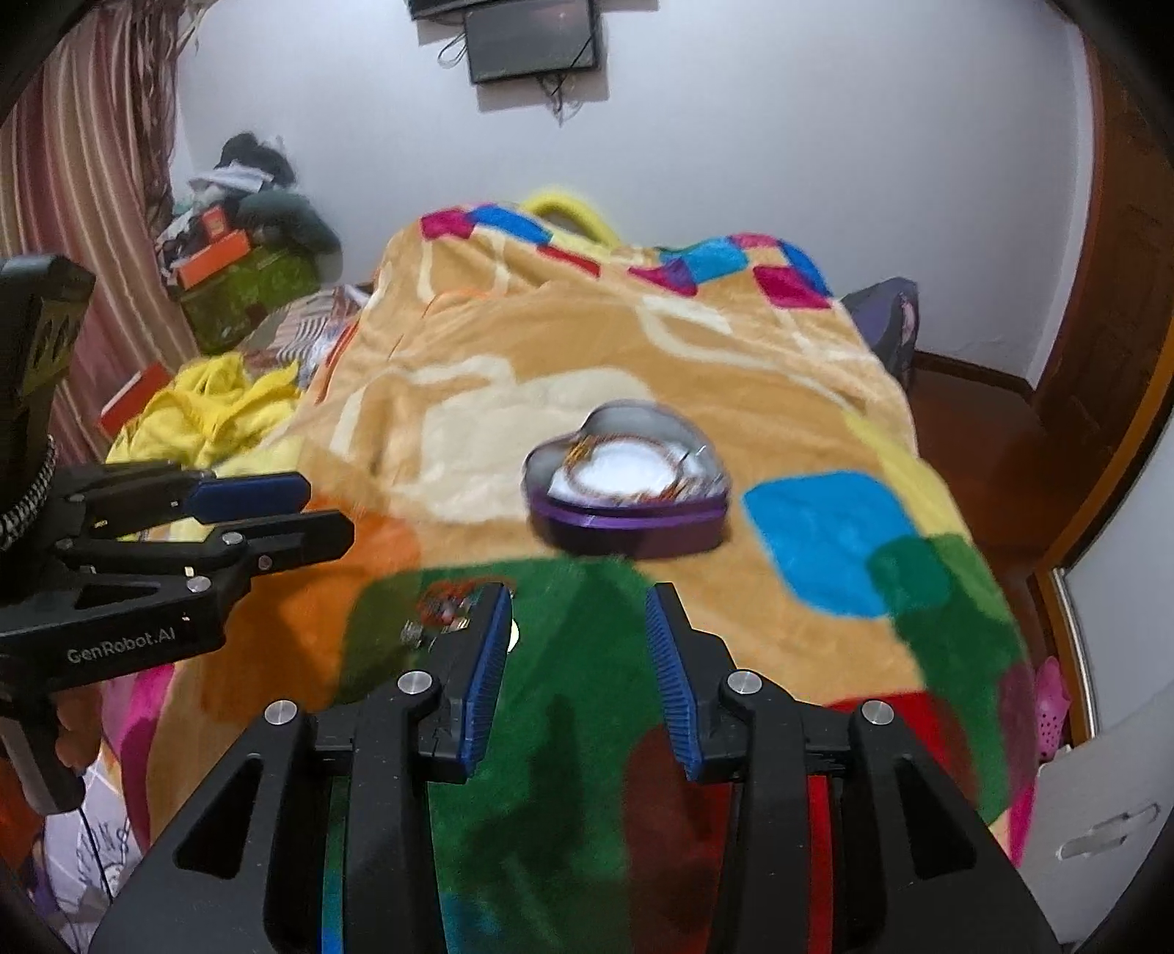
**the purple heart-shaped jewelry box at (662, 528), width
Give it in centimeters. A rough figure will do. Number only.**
10

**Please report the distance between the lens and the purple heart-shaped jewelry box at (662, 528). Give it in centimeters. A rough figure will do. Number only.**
20

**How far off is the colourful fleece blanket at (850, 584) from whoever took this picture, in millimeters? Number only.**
183

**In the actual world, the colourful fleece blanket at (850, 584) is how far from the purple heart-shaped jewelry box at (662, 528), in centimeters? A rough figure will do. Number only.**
10

